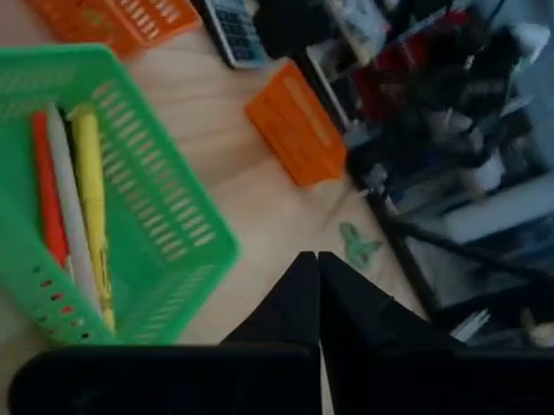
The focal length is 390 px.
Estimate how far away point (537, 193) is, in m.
3.167
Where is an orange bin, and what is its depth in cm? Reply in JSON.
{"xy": [112, 11], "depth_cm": 24.6}
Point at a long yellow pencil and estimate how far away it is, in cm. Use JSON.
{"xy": [83, 114], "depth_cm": 23.4}
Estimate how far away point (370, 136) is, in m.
0.731
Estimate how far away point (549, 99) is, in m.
2.975
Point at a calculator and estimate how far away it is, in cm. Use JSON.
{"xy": [236, 39], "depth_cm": 50.0}
